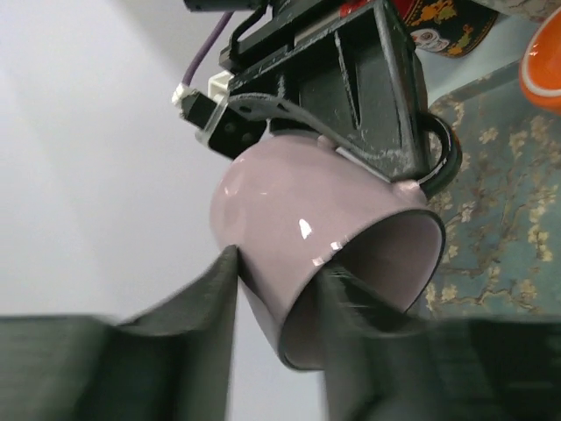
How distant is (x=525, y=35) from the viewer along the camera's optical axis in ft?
1.193

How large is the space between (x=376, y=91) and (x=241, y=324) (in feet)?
0.392

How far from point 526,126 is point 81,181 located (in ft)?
1.943

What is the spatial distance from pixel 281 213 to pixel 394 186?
0.159 feet

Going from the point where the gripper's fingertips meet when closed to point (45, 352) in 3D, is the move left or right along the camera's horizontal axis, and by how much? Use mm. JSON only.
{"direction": "left", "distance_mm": 21}

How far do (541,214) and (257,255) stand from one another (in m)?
0.309

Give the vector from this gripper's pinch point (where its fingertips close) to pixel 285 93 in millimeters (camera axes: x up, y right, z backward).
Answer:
(82, 3, -35)

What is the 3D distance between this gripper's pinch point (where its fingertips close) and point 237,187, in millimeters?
35

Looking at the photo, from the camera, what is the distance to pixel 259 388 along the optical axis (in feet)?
2.019

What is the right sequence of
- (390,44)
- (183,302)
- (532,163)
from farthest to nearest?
(532,163) → (390,44) → (183,302)

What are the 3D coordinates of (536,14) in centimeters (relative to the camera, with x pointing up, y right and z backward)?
(17.3, 22.1, -29.7)

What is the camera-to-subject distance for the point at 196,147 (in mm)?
574

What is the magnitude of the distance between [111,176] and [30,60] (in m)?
0.203

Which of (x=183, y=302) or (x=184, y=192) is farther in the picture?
(x=184, y=192)

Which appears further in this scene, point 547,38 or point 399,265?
point 547,38

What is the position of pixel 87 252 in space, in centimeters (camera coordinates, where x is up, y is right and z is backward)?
(-6.1, -30.8, -53.4)

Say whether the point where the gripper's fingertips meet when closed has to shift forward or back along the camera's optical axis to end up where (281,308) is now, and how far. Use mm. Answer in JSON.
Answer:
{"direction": "back", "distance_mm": 30}

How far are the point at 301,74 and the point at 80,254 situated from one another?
1.626 ft

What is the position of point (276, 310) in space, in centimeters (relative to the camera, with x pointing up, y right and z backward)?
(-3.5, -0.2, -12.2)

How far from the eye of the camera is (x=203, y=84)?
22.61 inches

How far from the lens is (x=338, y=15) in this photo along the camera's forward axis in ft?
0.538

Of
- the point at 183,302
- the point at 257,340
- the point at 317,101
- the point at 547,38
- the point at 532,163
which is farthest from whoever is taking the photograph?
the point at 257,340

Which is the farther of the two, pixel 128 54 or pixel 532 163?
pixel 128 54

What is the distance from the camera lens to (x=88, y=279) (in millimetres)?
536

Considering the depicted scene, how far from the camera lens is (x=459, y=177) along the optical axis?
421 mm

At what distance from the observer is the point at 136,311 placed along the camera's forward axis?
554 mm

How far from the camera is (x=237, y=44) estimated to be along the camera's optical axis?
20.5cm
